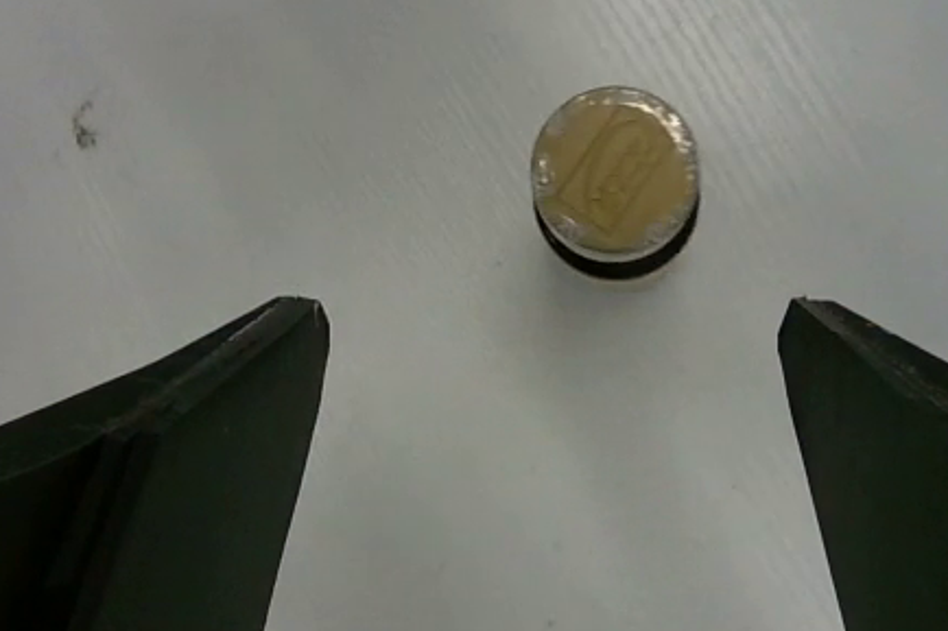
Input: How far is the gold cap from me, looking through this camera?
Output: 5.5 inches
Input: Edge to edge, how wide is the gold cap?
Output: 1.1 inches
